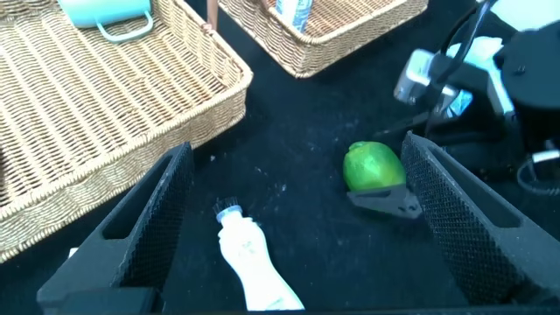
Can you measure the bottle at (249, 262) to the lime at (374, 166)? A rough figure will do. 16 cm.
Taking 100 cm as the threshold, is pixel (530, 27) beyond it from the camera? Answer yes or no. No.
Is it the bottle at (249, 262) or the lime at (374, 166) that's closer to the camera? The bottle.
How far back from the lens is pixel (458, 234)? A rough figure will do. 9 cm.
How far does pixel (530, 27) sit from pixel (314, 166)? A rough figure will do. 61 cm.
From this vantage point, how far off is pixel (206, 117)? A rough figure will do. 31 cm.
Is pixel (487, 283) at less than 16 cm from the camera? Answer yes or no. Yes.
